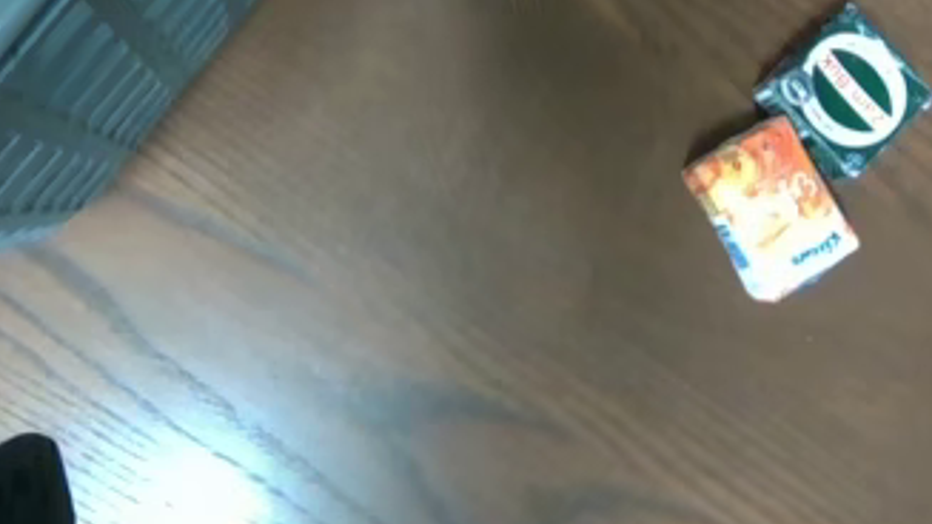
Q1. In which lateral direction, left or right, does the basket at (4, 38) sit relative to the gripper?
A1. left

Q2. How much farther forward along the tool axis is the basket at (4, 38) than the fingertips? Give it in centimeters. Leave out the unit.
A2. 8.9

